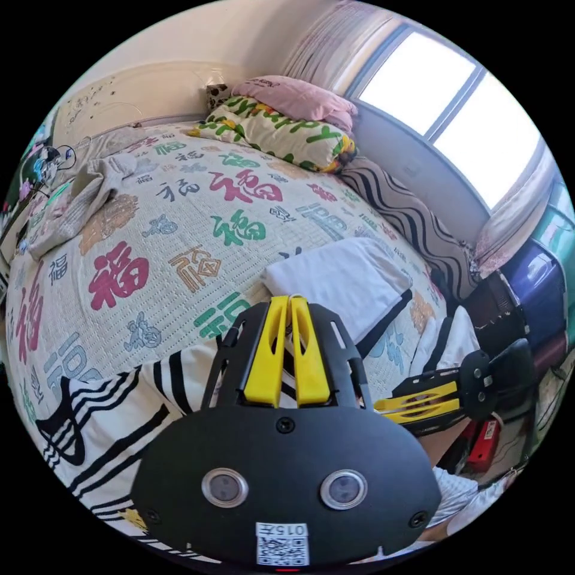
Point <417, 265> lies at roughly 642 millimetres from the camera.
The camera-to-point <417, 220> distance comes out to 683 millimetres.
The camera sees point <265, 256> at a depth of 306 millimetres.
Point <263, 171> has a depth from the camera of 517 millimetres.
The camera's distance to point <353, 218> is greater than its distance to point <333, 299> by 315 millimetres.
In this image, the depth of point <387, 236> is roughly 641 millimetres.
